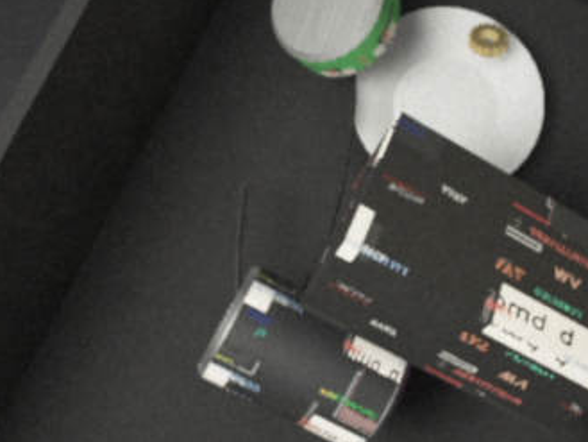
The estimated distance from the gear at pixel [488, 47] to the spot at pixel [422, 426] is 279 millimeters.
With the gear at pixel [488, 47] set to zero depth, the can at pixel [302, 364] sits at -141 millimeters.
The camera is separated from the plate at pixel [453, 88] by 627 millimeters.
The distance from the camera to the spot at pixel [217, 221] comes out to 616 millimeters.
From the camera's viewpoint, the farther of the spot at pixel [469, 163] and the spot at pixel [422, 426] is the spot at pixel [422, 426].
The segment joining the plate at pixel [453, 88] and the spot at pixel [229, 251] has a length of 208 millimeters.
